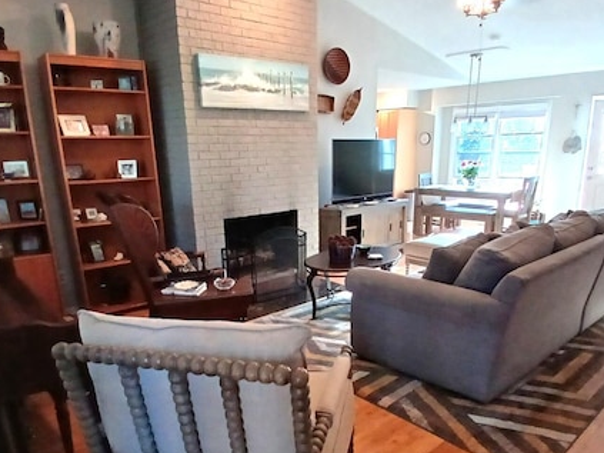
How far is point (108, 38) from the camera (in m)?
3.662
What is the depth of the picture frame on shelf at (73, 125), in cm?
364.1
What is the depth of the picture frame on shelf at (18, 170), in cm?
351.2
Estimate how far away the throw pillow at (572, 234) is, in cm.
287.0
